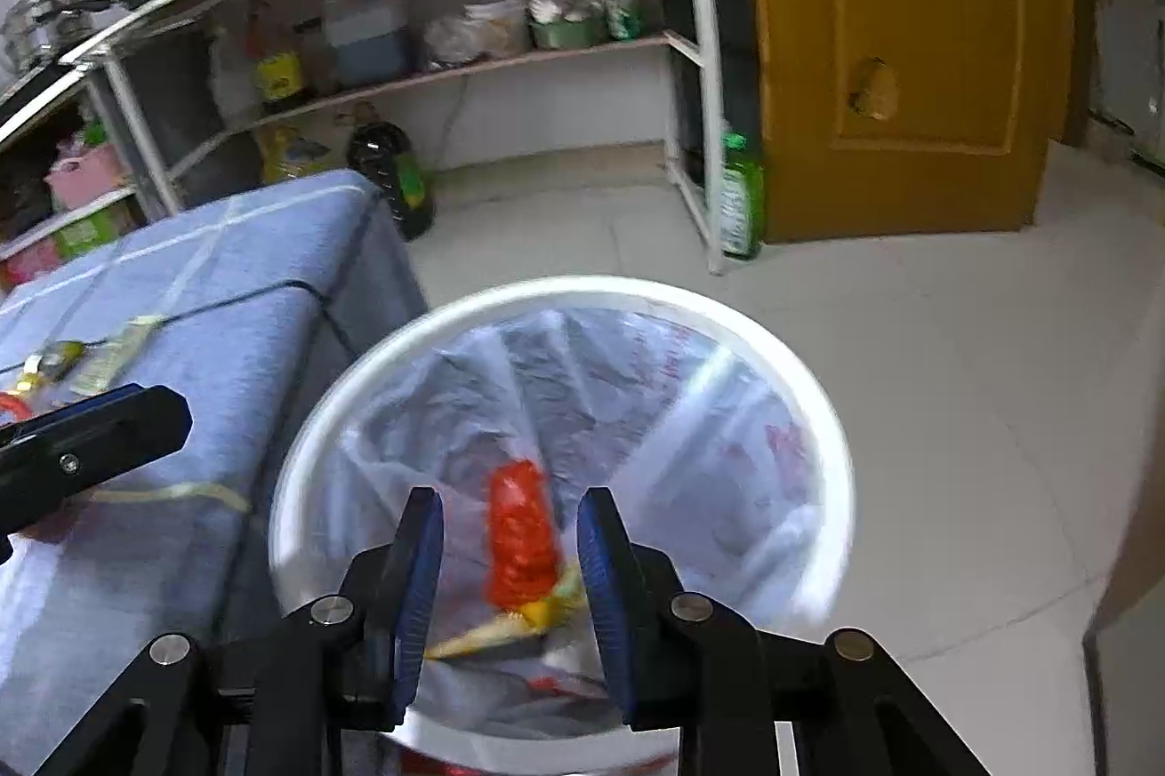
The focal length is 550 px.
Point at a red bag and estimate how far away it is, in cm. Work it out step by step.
Position in the image: (526, 564)
Opposite edges: (489, 534), (555, 536)
Span in pixels = √((555 − 489)² + (536 − 534)²) = 66 px
Actual span ≈ 4.1 cm
Depth = focal length × actual span / span in pixels = 550 × 4.1 / 66 = 34.2 cm
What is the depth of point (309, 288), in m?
0.330
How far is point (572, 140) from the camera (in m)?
1.226
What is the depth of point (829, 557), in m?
0.156
